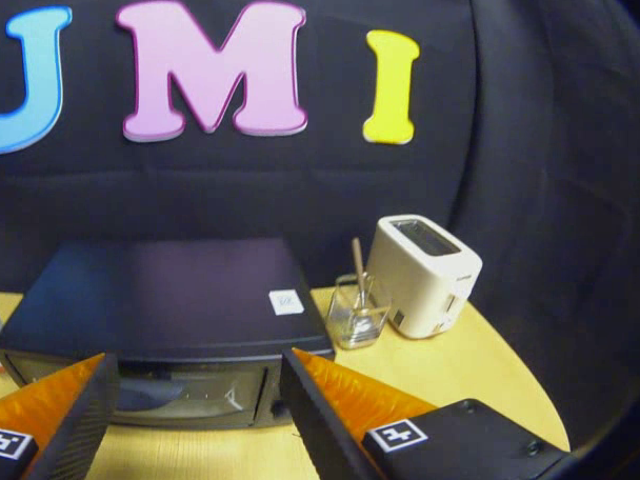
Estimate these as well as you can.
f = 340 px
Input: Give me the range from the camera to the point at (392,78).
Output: It's about 71 centimetres away.
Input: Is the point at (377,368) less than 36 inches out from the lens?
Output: yes
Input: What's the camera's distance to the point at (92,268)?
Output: I'd say 32 centimetres.
